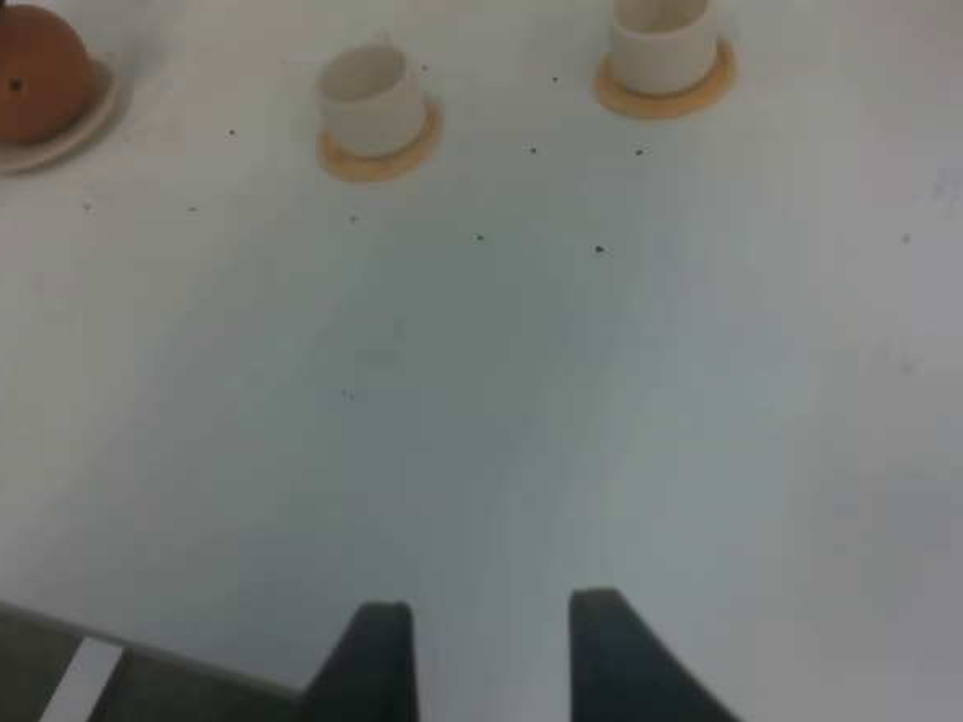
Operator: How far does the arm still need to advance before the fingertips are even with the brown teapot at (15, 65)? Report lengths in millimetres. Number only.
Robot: 366
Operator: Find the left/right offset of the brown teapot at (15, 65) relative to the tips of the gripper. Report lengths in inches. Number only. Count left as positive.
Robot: +7.6
